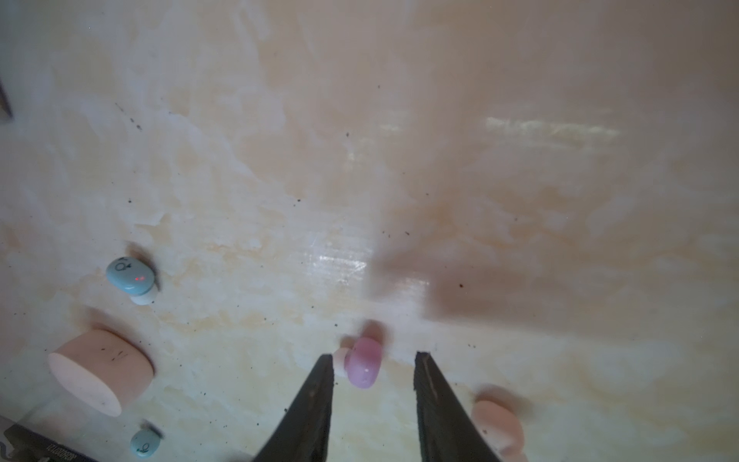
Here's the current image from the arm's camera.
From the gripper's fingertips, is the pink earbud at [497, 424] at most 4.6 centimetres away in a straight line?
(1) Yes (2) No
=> 2
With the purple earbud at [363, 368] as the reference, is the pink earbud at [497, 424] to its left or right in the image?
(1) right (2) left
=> 1
